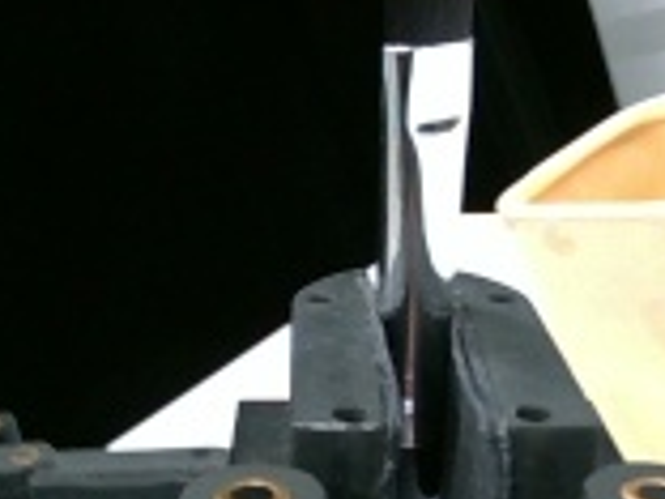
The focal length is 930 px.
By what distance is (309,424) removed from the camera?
7.8 cm

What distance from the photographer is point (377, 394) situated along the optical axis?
0.083 meters

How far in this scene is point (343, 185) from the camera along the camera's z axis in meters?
1.671

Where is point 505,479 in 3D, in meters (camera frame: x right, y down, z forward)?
(0.014, 0.019, 0.076)

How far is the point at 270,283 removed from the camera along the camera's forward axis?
5.253ft

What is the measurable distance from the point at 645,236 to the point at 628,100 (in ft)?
5.460

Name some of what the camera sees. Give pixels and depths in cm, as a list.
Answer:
- brush (415, 147): 9.1 cm

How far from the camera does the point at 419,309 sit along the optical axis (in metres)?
0.096

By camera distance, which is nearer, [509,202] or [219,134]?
[509,202]

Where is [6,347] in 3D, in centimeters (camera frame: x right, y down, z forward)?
(-48.3, 14.6, 136.3)

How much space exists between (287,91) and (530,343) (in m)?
1.539

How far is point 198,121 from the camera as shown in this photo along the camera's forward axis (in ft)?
4.978

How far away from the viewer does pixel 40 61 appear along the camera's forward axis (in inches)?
54.26

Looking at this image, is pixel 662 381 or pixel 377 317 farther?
pixel 662 381

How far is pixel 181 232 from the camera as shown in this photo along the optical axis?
1509mm

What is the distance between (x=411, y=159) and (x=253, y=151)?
1496mm

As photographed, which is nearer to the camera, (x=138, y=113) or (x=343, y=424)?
(x=343, y=424)
